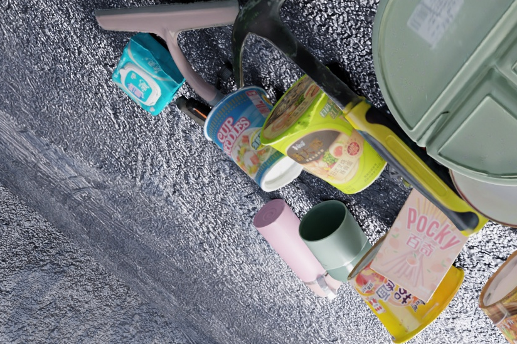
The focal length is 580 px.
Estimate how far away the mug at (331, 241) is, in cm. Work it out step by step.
Opposite edges: (312, 207), (355, 265)
Actual span parallel to the image plane ≈ 11.1 cm
Span in the image = √((355 − 312)² + (265 − 207)²) = 72 px
Distance from the camera = focal length × actual span ÷ span in the image = 580 × 11.1 ÷ 72 = 89.4 cm
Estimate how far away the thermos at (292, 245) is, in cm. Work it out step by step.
Opposite edges: (262, 206), (337, 294)
Actual span parallel to the image plane ≈ 19.9 cm
Span in the image = √((337 − 262)² + (294 − 206)²) = 116 px
Distance from the camera = focal length × actual span ÷ span in the image = 580 × 19.9 ÷ 116 = 99.5 cm
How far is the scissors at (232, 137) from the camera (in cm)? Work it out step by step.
Opposite edges: (183, 96), (271, 191)
Actual span parallel to the image plane ≈ 18.7 cm
Span in the image = √((271 − 183)² + (191 − 96)²) = 129 px
Distance from the camera = focal length × actual span ÷ span in the image = 580 × 18.7 ÷ 129 = 84.1 cm
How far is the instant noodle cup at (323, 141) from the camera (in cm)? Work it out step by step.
Opposite edges: (277, 101), (365, 189)
Actual span parallel to the image plane ≈ 14.2 cm
Span in the image = √((365 − 277)² + (189 − 101)²) = 124 px
Distance from the camera = focal length × actual span ÷ span in the image = 580 × 14.2 ÷ 124 = 66.4 cm
